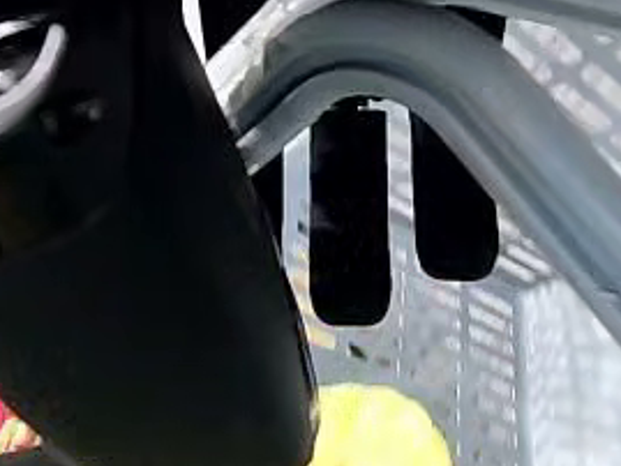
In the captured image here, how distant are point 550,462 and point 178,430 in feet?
1.265

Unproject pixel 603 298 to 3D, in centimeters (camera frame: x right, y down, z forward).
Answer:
(3.6, 0.8, 8.7)

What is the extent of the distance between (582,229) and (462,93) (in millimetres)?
22

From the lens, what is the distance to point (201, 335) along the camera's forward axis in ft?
0.222

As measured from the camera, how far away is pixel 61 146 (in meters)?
0.051

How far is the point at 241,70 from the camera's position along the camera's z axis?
84 mm

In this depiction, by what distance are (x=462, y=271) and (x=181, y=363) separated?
0.274ft

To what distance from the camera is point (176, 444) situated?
0.078 m

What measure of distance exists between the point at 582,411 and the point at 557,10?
0.375m

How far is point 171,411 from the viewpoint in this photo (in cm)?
7.3

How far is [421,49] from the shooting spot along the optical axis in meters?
0.078

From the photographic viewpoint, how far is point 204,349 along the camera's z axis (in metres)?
0.069

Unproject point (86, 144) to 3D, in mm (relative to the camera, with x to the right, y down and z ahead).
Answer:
(-17, -7, 51)

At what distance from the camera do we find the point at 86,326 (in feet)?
0.203

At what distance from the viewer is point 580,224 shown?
8.4 centimetres

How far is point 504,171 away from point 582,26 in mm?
30

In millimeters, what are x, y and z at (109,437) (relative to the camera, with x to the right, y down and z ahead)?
(-21, 21, 74)
